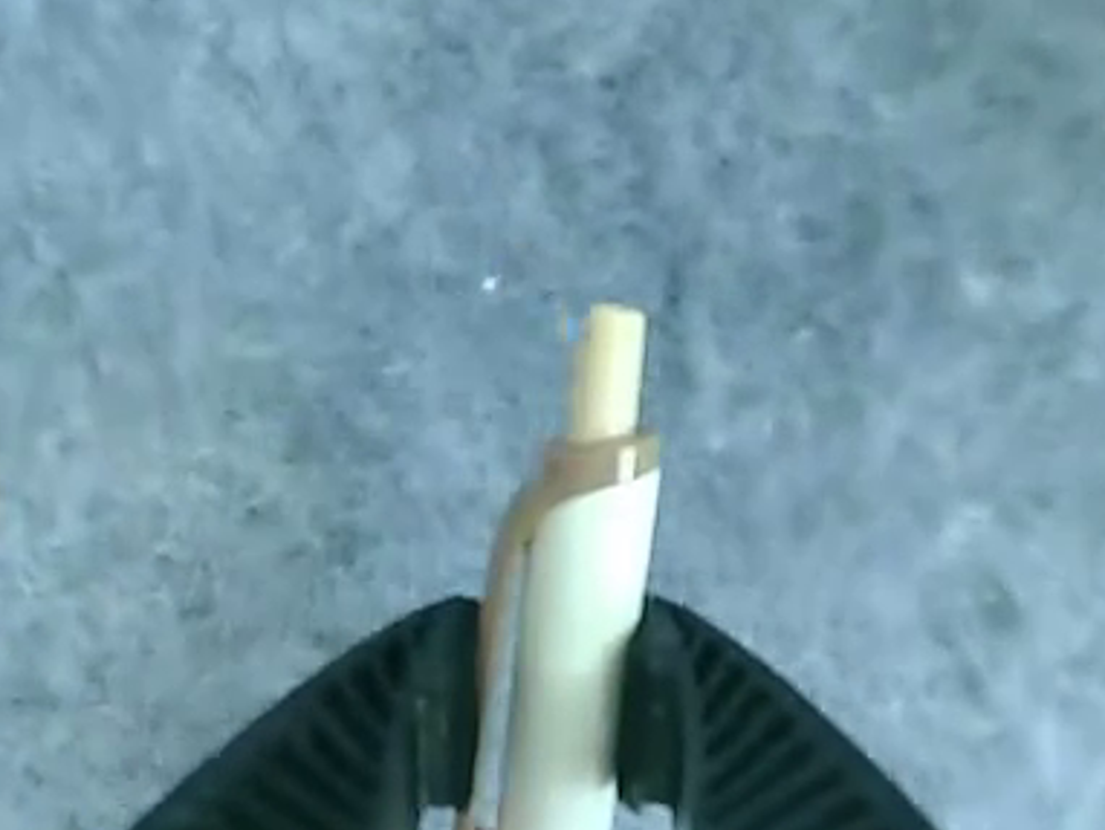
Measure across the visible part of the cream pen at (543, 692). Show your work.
Real size ≈ 1.4 cm
Endpoints: (479, 684), (619, 702)
Size in the image = √((619 - 479)² + (702 - 684)²) = 141 px
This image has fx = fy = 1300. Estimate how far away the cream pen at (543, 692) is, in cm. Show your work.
Depth = focal length × real size / size in the image = 1300 × 1.4 / 141 = 12.9 cm
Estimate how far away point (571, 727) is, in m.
0.12
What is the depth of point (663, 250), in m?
0.14
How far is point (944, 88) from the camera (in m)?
0.14
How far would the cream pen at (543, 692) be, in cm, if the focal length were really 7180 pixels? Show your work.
Depth = focal length × real size / size in the image = 7180 × 1.4 / 141 = 71.3 cm
